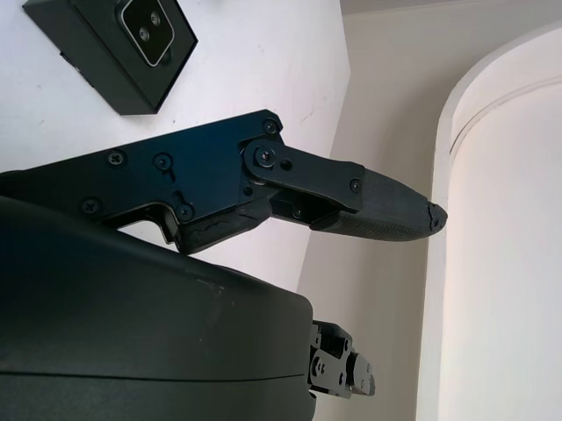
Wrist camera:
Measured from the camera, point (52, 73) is 218 mm away.
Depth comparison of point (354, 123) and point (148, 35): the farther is point (354, 123).
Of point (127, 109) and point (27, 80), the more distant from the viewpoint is point (127, 109).
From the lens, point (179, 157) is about 83 mm away.
